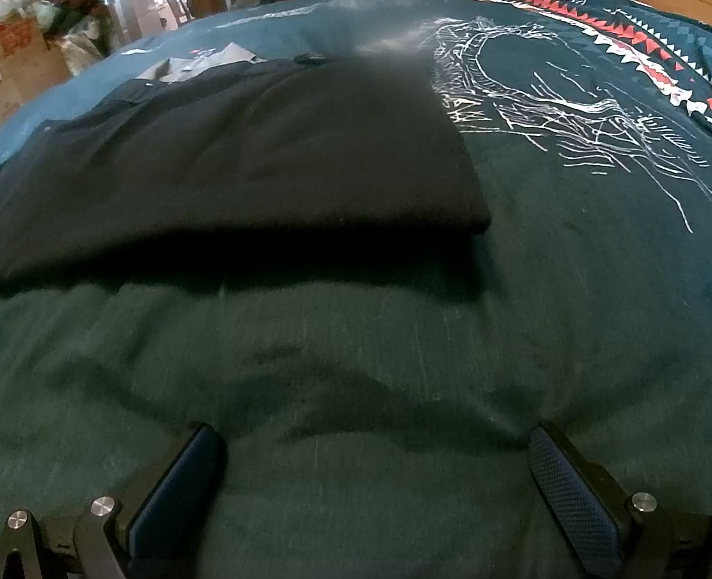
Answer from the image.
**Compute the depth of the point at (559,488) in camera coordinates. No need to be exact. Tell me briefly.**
Measured from the camera, the point at (559,488) is 0.07 m away.

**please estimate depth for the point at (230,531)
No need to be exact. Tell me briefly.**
From where the picture was taken, the point at (230,531) is about 0.08 m away.

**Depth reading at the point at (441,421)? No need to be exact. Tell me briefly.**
Measured from the camera, the point at (441,421) is 0.09 m away.

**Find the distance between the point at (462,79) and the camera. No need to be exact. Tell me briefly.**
The camera sees the point at (462,79) at a depth of 0.23 m.

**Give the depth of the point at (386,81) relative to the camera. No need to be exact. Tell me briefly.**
The point at (386,81) sits 0.18 m from the camera.

